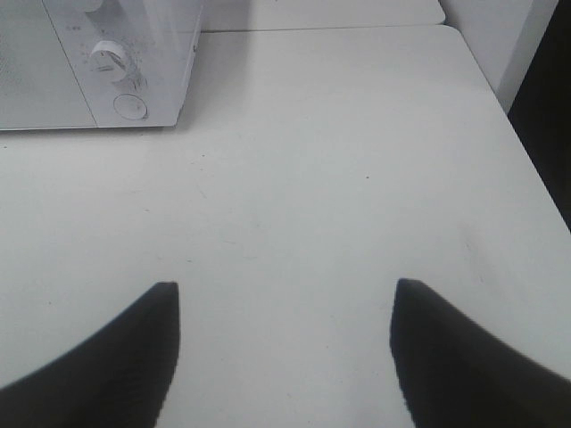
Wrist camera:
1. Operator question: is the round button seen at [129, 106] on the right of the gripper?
no
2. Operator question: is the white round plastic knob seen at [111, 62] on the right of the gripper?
no
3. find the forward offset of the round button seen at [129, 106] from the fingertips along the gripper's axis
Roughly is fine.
0.41 metres
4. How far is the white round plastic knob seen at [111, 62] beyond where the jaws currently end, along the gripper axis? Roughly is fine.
0.36 metres
